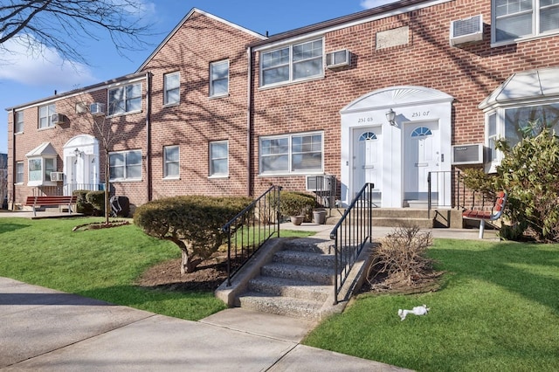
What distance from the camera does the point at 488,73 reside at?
8.64m

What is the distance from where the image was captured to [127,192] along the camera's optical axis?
1565 centimetres

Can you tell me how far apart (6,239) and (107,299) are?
21.1 feet

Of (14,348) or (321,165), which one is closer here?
(14,348)

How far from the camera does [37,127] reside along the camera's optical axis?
19953mm

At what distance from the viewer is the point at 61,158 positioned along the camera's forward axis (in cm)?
1850

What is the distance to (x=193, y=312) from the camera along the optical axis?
14.8 ft

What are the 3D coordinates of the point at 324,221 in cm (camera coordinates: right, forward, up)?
(115, 930, -91)

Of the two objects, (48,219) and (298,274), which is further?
(48,219)

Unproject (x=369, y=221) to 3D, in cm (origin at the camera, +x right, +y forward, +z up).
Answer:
(140, 562, -55)

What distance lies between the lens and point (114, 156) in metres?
16.3

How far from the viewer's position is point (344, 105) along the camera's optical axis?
1049 centimetres

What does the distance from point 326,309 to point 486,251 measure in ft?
10.1

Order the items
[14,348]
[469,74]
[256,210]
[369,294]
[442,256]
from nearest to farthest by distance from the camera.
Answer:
[14,348] → [369,294] → [442,256] → [469,74] → [256,210]

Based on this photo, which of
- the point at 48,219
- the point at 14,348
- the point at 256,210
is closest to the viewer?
the point at 14,348

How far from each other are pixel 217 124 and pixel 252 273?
343 inches

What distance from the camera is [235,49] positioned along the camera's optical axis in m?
12.8

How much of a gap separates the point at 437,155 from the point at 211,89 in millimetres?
8213

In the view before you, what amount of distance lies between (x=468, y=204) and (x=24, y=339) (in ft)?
29.3

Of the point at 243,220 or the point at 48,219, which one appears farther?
the point at 48,219

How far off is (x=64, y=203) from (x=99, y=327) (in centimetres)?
1357

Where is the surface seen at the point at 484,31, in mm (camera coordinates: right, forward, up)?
(4917, 8703, 3722)

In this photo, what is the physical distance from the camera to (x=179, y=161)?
14.1 m
